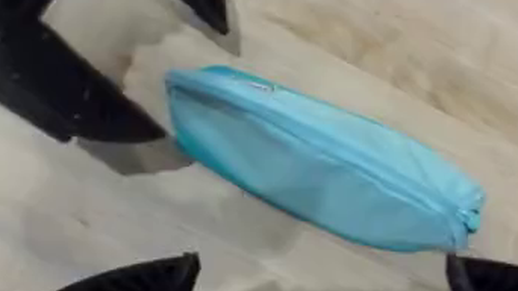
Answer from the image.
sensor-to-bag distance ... 0.360m
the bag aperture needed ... 0.080m
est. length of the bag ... 0.232m
